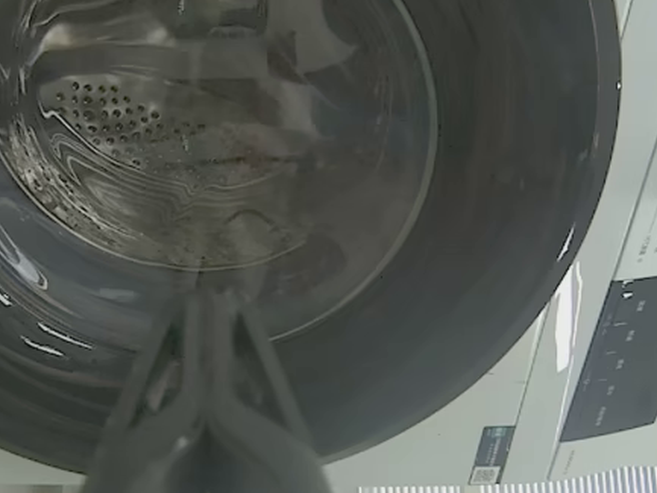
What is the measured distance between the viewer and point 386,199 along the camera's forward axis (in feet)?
1.580

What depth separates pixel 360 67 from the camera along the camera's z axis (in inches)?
17.65

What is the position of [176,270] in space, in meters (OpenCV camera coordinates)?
(-0.111, 0.017, 0.529)

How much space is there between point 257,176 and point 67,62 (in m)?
0.140

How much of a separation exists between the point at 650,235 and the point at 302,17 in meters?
0.268

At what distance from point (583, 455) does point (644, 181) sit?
0.794ft

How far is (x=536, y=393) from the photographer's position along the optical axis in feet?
1.862

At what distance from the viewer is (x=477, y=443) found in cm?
58.8

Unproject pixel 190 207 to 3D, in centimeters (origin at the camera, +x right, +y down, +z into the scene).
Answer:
(-9.6, -2.7, 50.3)

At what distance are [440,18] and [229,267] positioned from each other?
8.73 inches

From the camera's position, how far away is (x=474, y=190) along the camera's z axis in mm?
452

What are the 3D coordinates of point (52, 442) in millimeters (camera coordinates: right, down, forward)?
(-193, 137, 496)

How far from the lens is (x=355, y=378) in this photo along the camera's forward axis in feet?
1.661

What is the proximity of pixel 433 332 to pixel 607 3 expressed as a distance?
8.48 inches

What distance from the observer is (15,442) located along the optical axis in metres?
0.493

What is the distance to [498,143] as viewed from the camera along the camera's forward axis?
0.433 meters

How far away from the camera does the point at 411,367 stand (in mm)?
498
